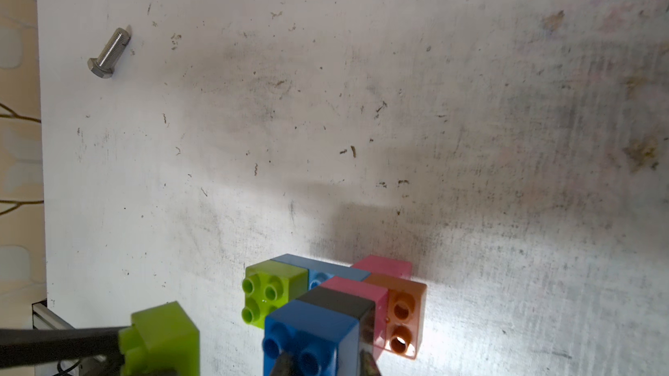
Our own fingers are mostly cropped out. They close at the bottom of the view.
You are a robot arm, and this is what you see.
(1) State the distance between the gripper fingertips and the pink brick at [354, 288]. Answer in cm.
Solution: 4.9cm
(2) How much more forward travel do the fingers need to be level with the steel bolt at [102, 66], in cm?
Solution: 31.8cm
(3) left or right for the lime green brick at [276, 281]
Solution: left
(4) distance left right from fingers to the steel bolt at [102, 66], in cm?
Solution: left: 28.5cm
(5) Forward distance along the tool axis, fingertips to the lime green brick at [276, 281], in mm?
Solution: 67mm
